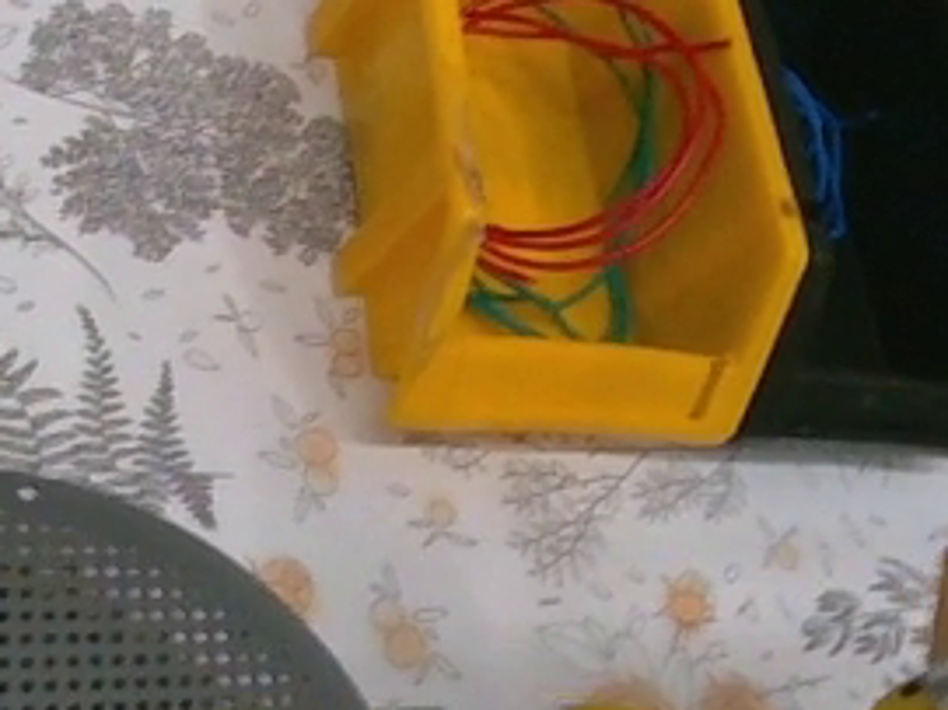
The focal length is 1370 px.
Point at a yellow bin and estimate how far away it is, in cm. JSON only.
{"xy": [456, 155], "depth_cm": 36.1}
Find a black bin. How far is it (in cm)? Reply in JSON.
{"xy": [925, 316], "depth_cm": 50.4}
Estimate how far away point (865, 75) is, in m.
0.536
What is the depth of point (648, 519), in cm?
43.7
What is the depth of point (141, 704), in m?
0.281
